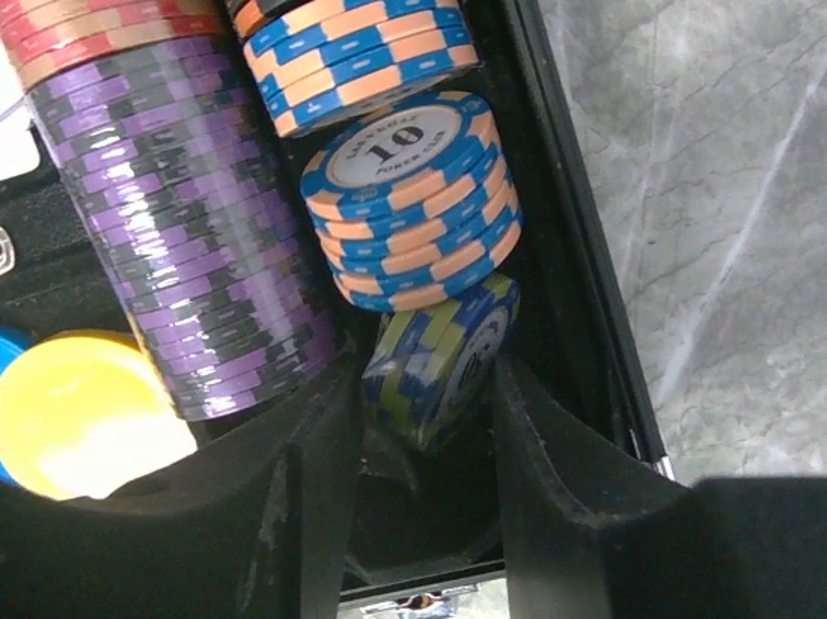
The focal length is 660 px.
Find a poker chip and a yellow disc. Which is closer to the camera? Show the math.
Poker chip: at (442, 342), depth ≈ 12.4 cm
Yellow disc: at (86, 428), depth ≈ 15.8 cm
Compare the depths: 12.4 < 15.8
Closer: poker chip
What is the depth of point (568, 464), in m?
0.08
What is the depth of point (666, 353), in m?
0.16
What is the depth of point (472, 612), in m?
0.19
